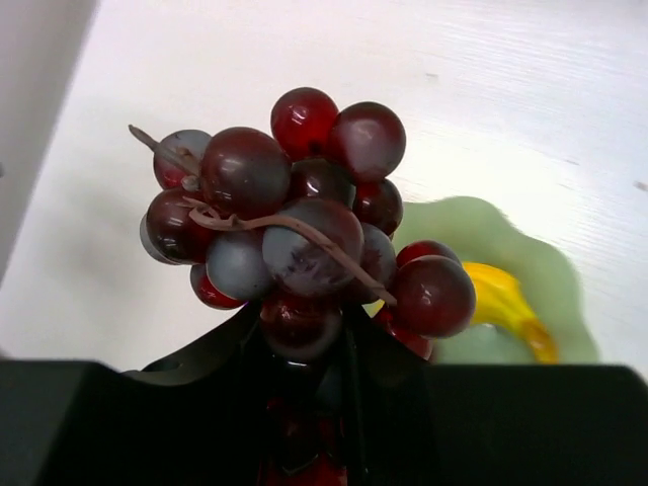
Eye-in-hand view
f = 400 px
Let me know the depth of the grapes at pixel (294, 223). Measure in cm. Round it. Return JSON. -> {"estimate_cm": 10}
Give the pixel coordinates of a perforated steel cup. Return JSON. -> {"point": null}
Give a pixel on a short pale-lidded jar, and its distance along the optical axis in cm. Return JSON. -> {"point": null, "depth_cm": null}
